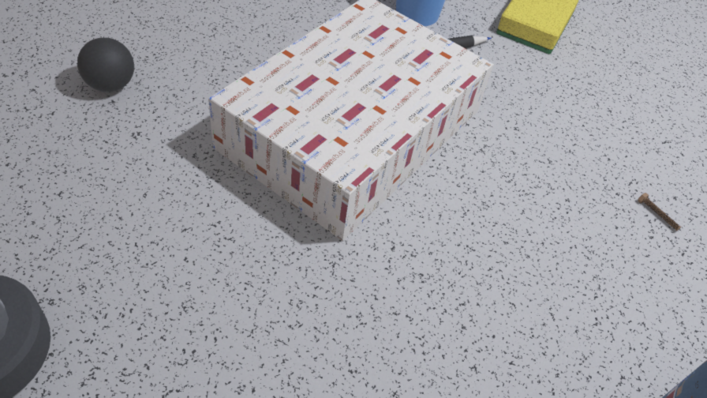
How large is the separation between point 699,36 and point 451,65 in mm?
387

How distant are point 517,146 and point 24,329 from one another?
1.493ft

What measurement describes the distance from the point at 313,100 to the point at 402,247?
14.7cm

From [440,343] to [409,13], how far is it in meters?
0.403

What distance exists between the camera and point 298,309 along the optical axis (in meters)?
0.497

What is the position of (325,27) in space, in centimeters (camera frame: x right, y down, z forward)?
(-2.7, -16.6, 62.3)

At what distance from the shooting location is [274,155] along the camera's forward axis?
1.744 ft

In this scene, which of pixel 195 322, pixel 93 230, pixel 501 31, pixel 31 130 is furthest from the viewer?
pixel 501 31

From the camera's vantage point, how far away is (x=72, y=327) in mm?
470

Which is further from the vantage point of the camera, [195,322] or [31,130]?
[31,130]

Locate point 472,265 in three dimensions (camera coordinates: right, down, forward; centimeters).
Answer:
(10.0, 5.6, 54.0)

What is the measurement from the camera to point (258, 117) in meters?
0.536

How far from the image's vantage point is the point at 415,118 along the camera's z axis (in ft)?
1.817

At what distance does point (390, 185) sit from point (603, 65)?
1.098 feet

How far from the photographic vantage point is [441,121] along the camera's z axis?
1.902 feet

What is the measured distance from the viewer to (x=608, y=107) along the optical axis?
0.688m

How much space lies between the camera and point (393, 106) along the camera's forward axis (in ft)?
1.841

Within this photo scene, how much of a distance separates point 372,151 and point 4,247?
0.300 meters

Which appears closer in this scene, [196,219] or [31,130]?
[196,219]

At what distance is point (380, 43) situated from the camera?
0.615 metres

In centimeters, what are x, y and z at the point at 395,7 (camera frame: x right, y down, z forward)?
(5.0, -22.7, 76.4)

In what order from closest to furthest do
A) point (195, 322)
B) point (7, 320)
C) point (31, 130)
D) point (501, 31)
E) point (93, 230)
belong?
point (7, 320), point (195, 322), point (93, 230), point (31, 130), point (501, 31)

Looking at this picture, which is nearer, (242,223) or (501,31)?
(242,223)
